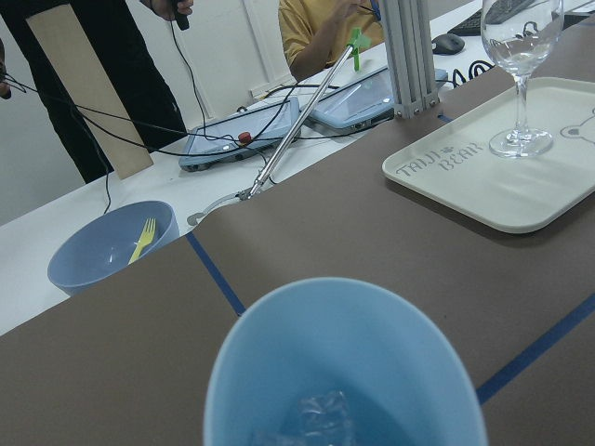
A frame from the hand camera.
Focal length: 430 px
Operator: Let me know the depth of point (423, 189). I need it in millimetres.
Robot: Somewhere near 483 mm.
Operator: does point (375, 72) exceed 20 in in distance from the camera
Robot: Yes.
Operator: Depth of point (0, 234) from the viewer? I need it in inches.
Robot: 40.7 in from the camera.
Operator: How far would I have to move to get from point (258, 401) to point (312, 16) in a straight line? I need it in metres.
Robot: Roughly 1.657 m.
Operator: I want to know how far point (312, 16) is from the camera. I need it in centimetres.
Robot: That's 160.5 cm.
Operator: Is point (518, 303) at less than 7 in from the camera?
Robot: No.
